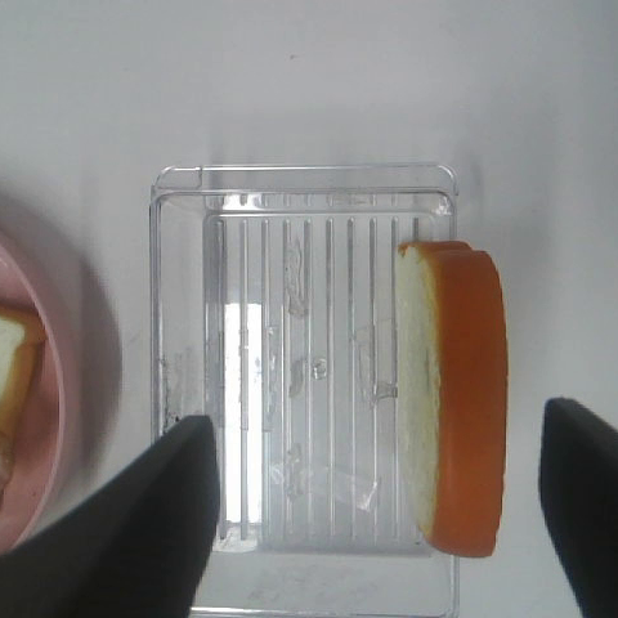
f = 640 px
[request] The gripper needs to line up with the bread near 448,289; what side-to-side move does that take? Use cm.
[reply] Right: 2.5 cm.
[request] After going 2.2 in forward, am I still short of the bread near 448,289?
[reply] Yes.
